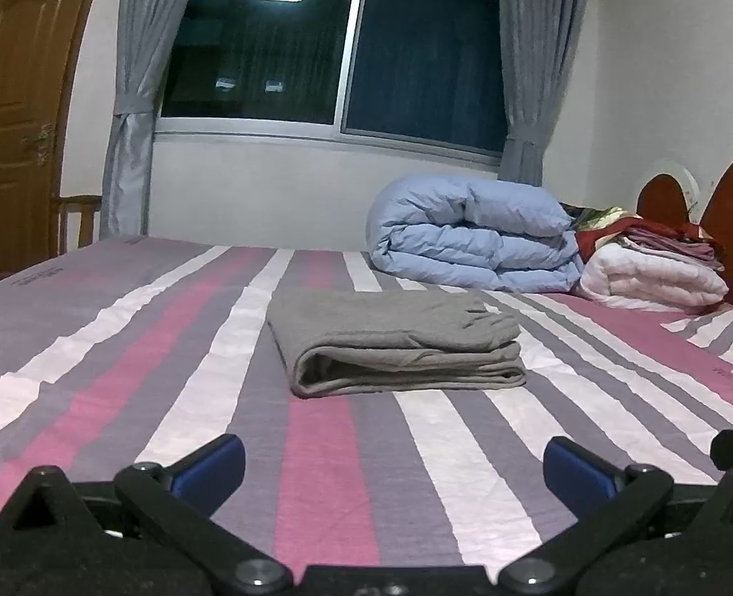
### Which is farther from the spot the photo was taken from, the folded blue duvet at pixel (x=474, y=239) or the striped bed at pixel (x=99, y=382)? Answer in a sentence.
Of the folded blue duvet at pixel (x=474, y=239) and the striped bed at pixel (x=99, y=382), the one farther from the camera is the folded blue duvet.

### What's the camera's distance to the surface at (x=134, y=287)? Answer in a sentence.
The surface at (x=134, y=287) lies at roughly 797 mm from the camera.

### What's the distance to the surface at (x=220, y=20) from the camera position? Answer in a sentence.
The depth of the surface at (x=220, y=20) is 1776 mm.

### Roughly how far is the surface at (x=463, y=336) from the surface at (x=291, y=156) in the actual scene? Answer in a sentence.
The distance of the surface at (x=463, y=336) from the surface at (x=291, y=156) is about 1607 mm.

### Along the viewing direction, how far away is the surface at (x=52, y=79)? Answer in a sentence.
From the look of it, the surface at (x=52, y=79) is 1562 mm from the camera.

### Could you check which is nearer to the camera, the surface at (x=345, y=136) or the surface at (x=463, y=336)? Answer in a sentence.
Comparing the surface at (x=345, y=136) with the surface at (x=463, y=336), the nearer to the camera is the surface at (x=463, y=336).

### So how much further back is the surface at (x=291, y=156) than the surface at (x=386, y=528), then? Answer in a sentence.
Behind the surface at (x=386, y=528), at a greater camera distance, sits the surface at (x=291, y=156), by 1665 mm.

### What's the spatial distance between the striped bed at pixel (x=99, y=382) and the surface at (x=345, y=136)? Answer in a sentence.
Measured point to point, the striped bed at pixel (x=99, y=382) and the surface at (x=345, y=136) are 1757 mm apart.

